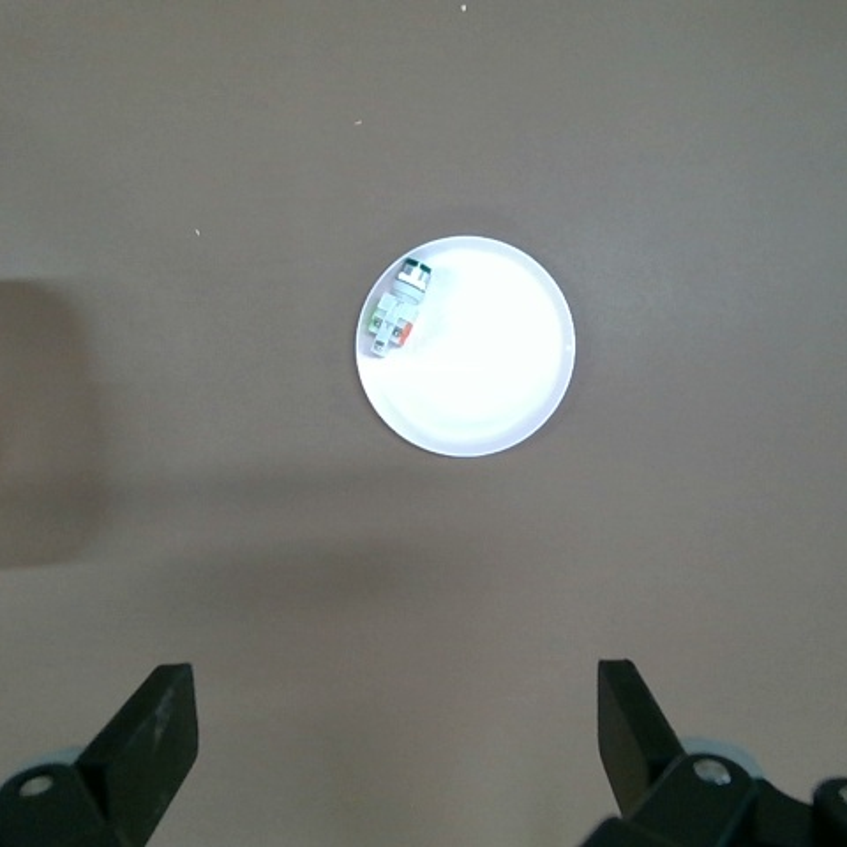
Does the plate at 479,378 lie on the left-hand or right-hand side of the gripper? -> right
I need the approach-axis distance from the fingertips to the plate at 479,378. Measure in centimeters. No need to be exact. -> 44
